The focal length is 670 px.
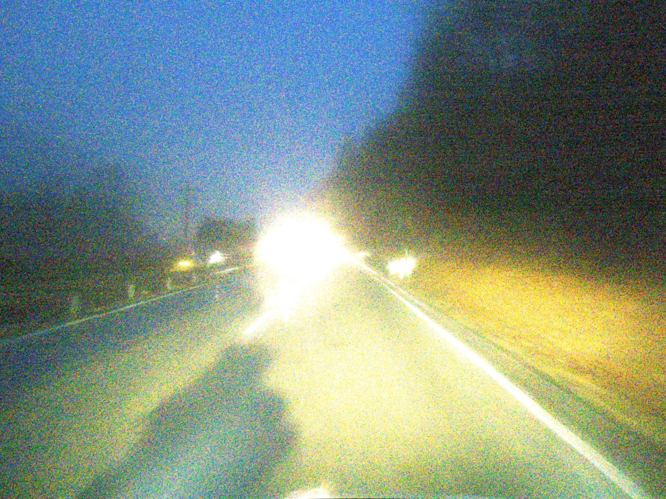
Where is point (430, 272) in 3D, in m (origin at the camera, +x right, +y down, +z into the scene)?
(4.12, 0.92, 28.33)

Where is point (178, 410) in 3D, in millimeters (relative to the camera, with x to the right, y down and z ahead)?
(-1510, 1503, 6654)

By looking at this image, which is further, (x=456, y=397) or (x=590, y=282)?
(x=590, y=282)

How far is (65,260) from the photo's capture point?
52292 millimetres

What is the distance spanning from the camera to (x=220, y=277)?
108 ft

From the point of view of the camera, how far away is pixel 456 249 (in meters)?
29.6

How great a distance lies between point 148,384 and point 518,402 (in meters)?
4.00

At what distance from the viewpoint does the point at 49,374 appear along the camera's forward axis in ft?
26.1

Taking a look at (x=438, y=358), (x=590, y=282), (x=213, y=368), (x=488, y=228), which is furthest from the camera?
(x=488, y=228)

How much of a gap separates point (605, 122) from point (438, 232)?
84.8 feet

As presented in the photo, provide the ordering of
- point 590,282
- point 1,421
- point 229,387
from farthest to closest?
point 590,282
point 229,387
point 1,421

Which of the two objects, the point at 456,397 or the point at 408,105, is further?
the point at 408,105

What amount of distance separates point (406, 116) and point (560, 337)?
37.1 metres

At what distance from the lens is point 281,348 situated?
10.2 metres

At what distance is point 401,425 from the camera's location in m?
5.94

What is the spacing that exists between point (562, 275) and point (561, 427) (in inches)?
327

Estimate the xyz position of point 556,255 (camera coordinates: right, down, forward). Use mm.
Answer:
(5247, 146, 15567)

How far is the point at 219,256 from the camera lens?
3232 centimetres

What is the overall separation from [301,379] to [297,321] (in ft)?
19.0

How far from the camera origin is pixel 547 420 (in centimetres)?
608

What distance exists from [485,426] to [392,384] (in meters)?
1.64

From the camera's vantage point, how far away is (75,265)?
52439 mm

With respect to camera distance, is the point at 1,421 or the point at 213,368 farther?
the point at 213,368
